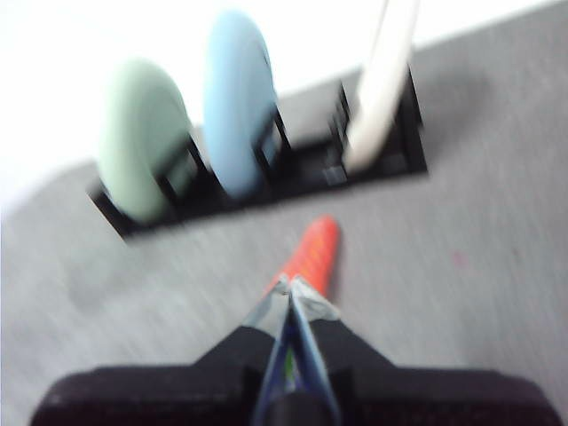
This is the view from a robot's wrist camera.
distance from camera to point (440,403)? 0.053 m
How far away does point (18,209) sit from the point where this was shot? 0.887 m
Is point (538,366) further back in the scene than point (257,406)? yes
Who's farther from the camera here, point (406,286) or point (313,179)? point (313,179)
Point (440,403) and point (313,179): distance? 0.395 m
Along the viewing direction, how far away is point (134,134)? 0.424 m
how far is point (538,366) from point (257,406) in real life 0.215 m
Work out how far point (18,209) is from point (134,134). 0.641 m
